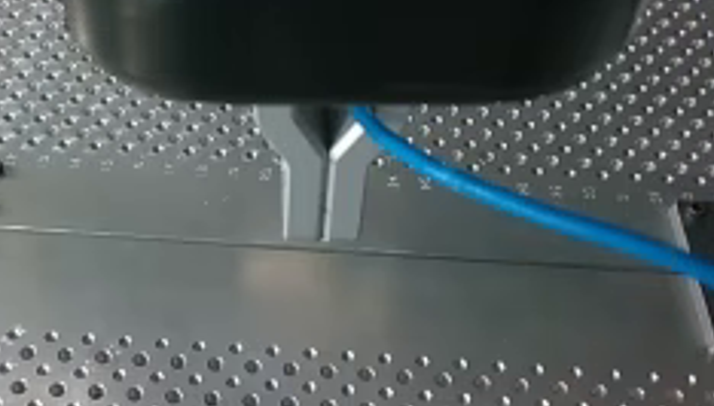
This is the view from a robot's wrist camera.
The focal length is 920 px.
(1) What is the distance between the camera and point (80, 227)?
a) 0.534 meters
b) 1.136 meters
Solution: a
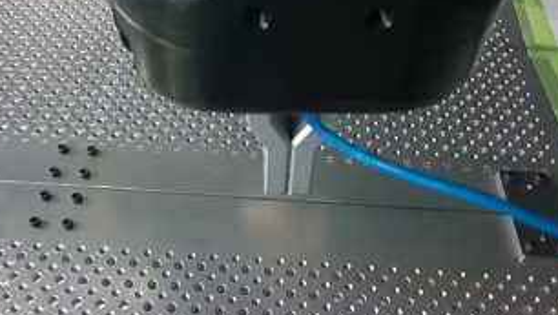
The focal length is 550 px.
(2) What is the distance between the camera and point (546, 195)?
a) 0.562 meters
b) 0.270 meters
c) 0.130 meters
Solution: a
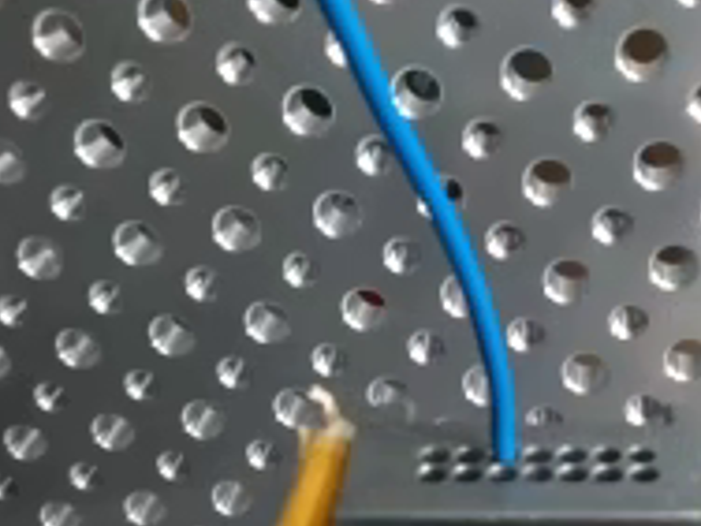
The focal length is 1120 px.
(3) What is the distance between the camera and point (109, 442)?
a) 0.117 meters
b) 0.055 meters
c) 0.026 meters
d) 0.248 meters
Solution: d
